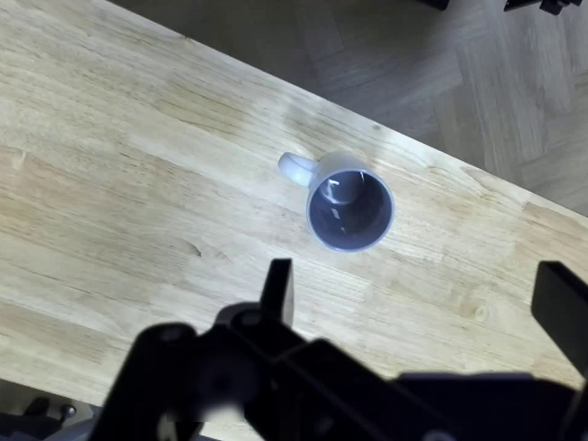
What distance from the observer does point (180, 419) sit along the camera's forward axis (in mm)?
96

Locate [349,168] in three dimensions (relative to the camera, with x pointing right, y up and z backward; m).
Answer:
(0.051, 0.048, -0.411)

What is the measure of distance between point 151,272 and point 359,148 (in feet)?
1.003

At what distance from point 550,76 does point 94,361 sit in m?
1.212

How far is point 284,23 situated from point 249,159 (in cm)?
71.5

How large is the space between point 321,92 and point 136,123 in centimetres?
72.7

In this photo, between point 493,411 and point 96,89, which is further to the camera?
point 96,89

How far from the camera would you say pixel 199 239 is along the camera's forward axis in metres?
0.572

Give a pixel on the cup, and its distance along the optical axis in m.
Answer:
[351, 209], 0.530 m

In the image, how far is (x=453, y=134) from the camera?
47.06 inches

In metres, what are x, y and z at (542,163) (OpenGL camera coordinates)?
(0.701, 0.160, -1.212)

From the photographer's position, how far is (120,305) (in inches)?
23.83

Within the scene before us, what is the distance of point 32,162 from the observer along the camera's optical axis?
1.787ft

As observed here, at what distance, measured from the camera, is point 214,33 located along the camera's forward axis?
3.718 ft

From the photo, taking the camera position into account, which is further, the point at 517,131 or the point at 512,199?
the point at 517,131

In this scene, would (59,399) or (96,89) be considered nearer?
(96,89)

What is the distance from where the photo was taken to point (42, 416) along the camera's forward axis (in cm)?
139.8

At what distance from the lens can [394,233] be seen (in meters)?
0.565
